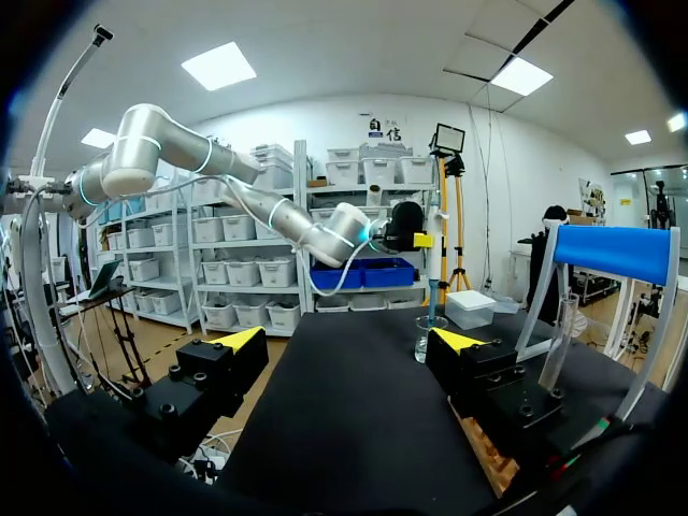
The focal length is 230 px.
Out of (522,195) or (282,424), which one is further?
(522,195)

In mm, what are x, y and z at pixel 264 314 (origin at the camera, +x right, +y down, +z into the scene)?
(-803, 612, 2024)

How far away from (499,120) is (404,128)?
1466mm

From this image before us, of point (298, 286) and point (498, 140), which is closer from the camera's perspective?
point (298, 286)

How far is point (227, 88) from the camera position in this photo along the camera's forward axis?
1.735 m

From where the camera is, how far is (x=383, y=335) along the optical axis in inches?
20.81

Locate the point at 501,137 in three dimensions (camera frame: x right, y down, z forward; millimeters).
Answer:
(2031, -1510, 2220)

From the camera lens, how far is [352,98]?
2.216 meters

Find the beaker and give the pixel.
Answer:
(421,346)

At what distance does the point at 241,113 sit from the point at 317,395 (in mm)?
3047

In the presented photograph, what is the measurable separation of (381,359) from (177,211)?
2.647 meters

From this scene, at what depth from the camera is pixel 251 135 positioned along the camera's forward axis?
2.274 meters

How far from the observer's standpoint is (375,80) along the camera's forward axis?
192.3 centimetres

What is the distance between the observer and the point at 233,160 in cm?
59.7

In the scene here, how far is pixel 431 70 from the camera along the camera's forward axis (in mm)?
1645

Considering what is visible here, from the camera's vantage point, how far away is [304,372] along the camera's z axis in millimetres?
383

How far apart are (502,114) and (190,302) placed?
4629 mm

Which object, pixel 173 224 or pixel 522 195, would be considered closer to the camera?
pixel 173 224
